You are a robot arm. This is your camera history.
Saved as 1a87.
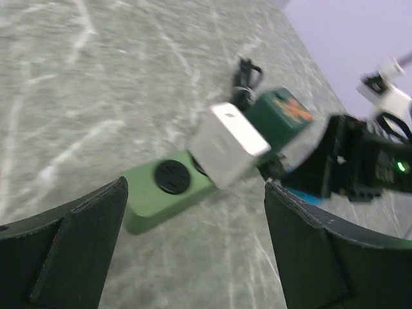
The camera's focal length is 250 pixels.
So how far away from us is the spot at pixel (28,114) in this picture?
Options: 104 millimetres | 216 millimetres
216 millimetres
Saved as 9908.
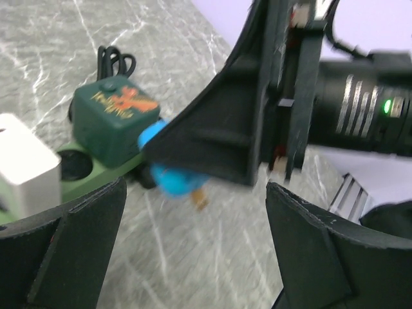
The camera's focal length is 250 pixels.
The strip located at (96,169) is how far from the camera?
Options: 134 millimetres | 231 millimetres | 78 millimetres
231 millimetres
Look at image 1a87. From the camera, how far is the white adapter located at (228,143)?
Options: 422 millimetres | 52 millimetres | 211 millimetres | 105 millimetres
211 millimetres
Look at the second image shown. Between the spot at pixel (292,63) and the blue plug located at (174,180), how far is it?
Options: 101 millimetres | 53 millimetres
101 millimetres
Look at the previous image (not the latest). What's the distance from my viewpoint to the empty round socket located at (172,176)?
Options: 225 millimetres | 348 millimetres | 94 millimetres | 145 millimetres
225 millimetres
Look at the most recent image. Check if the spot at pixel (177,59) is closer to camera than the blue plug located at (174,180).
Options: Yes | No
No
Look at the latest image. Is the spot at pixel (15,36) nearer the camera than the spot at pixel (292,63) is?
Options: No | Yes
No
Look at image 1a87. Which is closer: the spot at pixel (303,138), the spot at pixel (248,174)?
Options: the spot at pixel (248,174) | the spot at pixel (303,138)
the spot at pixel (248,174)
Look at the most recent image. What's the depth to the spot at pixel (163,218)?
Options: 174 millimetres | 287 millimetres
287 millimetres
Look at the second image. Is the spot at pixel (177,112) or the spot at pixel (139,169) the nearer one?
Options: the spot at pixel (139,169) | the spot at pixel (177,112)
the spot at pixel (139,169)
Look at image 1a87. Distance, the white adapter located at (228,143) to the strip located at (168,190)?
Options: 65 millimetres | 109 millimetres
65 millimetres
